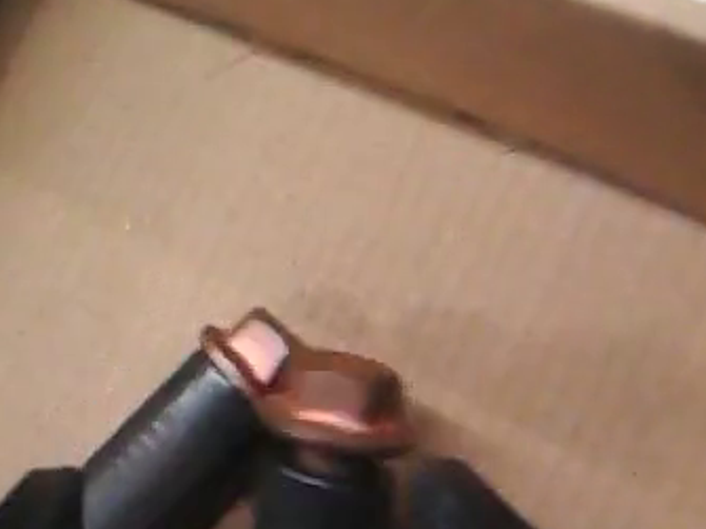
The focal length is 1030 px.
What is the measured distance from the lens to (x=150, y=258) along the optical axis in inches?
6.49

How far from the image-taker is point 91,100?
0.171 m

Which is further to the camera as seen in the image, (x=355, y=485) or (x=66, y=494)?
(x=355, y=485)

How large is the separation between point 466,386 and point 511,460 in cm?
1.2

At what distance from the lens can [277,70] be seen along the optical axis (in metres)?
0.166

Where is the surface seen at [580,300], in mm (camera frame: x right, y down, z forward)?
(32, 5, 153)

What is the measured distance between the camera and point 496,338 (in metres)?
0.154

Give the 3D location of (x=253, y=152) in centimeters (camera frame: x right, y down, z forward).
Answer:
(-1.6, -1.8, 16.4)

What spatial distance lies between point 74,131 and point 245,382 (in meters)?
0.061

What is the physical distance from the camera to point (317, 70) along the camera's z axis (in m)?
0.164

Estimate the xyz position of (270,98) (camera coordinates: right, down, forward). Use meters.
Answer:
(-0.013, -0.027, 0.165)

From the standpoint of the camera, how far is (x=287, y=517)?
0.133m

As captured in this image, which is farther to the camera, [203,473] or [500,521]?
[203,473]

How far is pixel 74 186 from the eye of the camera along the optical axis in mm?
169

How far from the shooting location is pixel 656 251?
15.3cm

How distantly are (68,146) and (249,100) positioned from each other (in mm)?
33

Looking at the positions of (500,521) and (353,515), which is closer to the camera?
(500,521)

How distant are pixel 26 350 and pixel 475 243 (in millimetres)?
75

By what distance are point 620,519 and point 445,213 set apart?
0.161 feet

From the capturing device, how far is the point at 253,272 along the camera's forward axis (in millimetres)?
161
